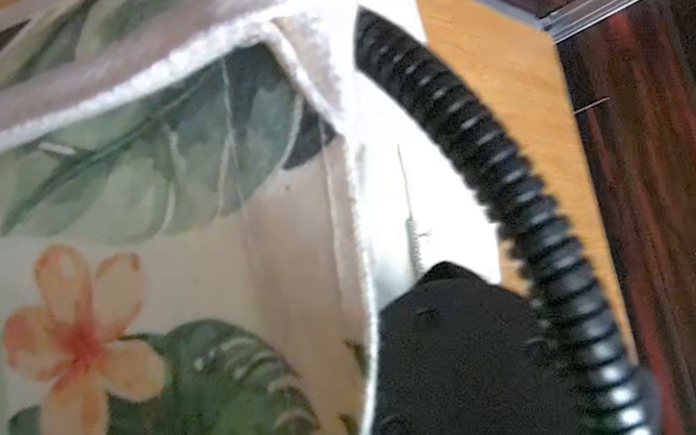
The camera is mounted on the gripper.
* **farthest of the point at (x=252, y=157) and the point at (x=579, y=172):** The point at (x=579, y=172)
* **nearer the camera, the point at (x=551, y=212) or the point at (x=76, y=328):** The point at (x=551, y=212)
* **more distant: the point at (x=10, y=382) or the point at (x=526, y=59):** The point at (x=526, y=59)
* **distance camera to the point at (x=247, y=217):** 4.0 inches
